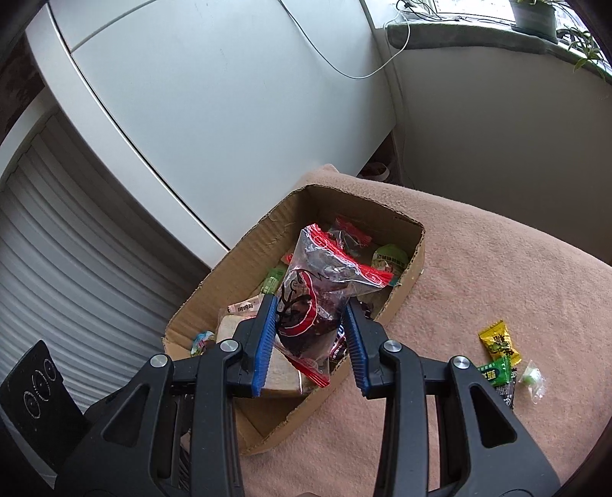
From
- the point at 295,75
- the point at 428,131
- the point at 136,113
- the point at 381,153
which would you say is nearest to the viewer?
the point at 136,113

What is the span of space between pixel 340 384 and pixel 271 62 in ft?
1.437

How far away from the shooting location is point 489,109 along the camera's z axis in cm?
39.2

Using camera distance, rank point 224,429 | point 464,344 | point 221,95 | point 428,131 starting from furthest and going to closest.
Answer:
1. point 428,131
2. point 221,95
3. point 464,344
4. point 224,429

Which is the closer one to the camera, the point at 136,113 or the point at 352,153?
the point at 136,113

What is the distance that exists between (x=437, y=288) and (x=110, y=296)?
52.2 centimetres

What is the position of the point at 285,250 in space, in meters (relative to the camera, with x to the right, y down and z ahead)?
(-0.028, 0.011, 0.304)

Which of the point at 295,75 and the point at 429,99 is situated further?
the point at 429,99

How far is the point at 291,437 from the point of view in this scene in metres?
0.165

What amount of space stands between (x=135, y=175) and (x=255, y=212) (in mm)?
203

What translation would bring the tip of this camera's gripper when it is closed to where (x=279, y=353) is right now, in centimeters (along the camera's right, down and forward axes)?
(-2.4, 5.8, 5.3)

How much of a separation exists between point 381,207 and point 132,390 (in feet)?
0.741

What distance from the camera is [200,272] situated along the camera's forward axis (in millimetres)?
464

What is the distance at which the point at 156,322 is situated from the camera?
416 mm

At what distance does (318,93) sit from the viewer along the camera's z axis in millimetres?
386

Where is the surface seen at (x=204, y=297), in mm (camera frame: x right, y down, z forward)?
(-119, 65, 250)

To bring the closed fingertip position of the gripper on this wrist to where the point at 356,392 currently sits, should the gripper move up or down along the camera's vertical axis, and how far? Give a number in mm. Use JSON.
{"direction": "down", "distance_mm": 99}

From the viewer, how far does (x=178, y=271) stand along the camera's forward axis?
0.429 m

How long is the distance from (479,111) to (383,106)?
10.93 inches

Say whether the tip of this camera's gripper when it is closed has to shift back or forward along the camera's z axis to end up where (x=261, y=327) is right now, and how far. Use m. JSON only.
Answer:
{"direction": "back", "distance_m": 0.040}

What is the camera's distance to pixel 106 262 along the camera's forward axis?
1.009ft

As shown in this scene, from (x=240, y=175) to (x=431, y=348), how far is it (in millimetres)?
328

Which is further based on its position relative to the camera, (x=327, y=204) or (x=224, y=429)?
(x=327, y=204)

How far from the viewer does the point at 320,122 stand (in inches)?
16.40

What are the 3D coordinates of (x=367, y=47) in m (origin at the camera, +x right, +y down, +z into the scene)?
(0.151, -0.489, 0.432)

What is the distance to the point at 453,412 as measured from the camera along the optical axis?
0.154 feet

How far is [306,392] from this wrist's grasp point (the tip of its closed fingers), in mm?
89
